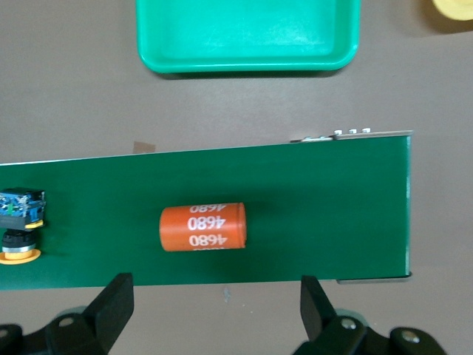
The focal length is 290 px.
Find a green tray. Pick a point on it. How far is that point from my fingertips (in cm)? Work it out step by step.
Where the fingertips would meet: pixel (219, 282), depth ~ 16.4 cm
Green tray: pixel (185, 35), depth ~ 34.9 cm
Forward = object depth - fingertip depth = 34.9 - 16.4 = 18.5 cm
Right of the fingertips ~ -5.5 cm
Down from the fingertips ~ -23.6 cm
Distance = sqrt(forward**2 + right**2 + down**2) = sqrt(18.5**2 + (-5.5)**2 + (-23.6)**2) = 30.5 cm
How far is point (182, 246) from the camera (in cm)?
23.6
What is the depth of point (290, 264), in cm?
30.5
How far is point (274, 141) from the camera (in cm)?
36.0
